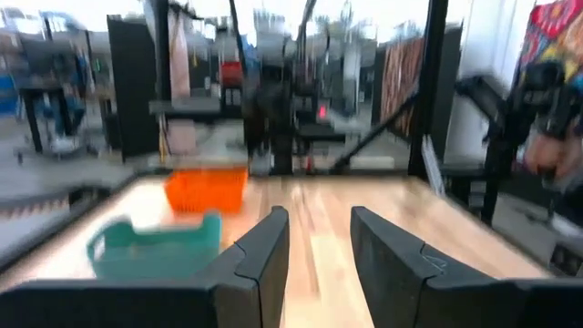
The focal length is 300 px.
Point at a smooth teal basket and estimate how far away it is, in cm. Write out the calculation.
Position in the image: (160, 254)
Edge pixels: (88, 253), (219, 244)
Size in pixels = sqrt((219 - 88)^2 + (253 - 244)^2) = 131 px
Actual size: about 14.9 cm
Depth = focal length * actual size / size in pixels = 300 * 14.9 / 131 = 34.1 cm
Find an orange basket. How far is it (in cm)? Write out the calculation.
Position in the image: (203, 189)
Edge pixels: (165, 190), (243, 190)
Size in pixels = 243 - 165 = 78 px
Actual size: about 14.3 cm
Depth = focal length * actual size / size in pixels = 300 * 14.3 / 78 = 55.0 cm
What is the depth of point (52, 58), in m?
3.749
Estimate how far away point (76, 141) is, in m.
4.057
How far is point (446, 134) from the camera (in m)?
3.866
